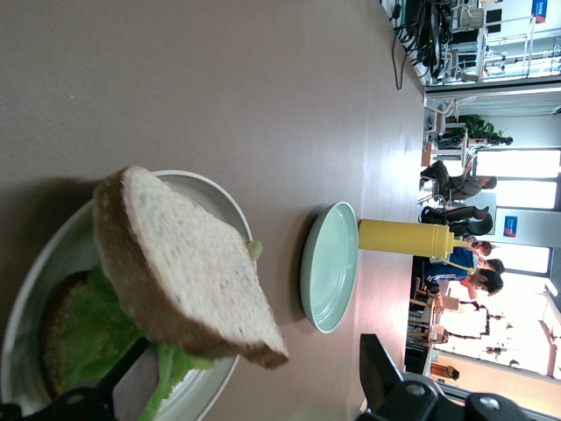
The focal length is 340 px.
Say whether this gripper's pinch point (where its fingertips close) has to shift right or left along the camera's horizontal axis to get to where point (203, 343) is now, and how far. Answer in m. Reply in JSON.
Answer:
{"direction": "left", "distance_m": 0.023}

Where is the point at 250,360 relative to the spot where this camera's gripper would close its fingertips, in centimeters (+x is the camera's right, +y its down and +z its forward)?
(-0.6, 1.0, 0.2)

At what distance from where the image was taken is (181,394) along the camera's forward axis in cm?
26.9

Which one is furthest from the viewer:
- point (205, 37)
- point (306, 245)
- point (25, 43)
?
point (306, 245)

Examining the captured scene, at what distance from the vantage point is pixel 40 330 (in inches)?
6.97

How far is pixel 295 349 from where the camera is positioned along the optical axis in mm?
479

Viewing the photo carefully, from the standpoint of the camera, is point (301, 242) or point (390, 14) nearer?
point (301, 242)

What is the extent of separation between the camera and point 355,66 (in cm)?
61.0

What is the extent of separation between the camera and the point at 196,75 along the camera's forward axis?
27.3 centimetres

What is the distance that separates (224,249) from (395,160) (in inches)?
34.83

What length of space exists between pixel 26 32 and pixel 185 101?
109mm

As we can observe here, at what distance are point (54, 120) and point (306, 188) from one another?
1.065 feet

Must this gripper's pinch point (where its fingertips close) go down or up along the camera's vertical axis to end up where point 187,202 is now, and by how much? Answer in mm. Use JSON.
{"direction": "up", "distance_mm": 69}

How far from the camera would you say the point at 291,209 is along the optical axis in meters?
0.436

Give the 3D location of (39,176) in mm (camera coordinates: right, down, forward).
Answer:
(-131, -20, 180)

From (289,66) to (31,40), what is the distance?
0.283 meters

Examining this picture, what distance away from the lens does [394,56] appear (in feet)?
2.862

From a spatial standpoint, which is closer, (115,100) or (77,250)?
(77,250)

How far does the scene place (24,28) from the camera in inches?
6.69

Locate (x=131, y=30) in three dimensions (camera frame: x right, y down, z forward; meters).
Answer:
(-0.100, -0.120, 0.220)

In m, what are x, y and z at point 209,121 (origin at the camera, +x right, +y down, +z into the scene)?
(-0.063, -0.080, 0.291)

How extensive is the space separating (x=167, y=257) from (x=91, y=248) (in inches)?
3.42

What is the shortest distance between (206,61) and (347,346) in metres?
0.613

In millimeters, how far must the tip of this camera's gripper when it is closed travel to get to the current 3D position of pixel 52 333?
112

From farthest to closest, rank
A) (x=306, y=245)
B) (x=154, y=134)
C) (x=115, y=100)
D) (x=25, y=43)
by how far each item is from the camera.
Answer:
(x=306, y=245), (x=154, y=134), (x=115, y=100), (x=25, y=43)

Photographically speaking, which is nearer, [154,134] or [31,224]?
[31,224]

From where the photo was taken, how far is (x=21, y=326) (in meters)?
0.167
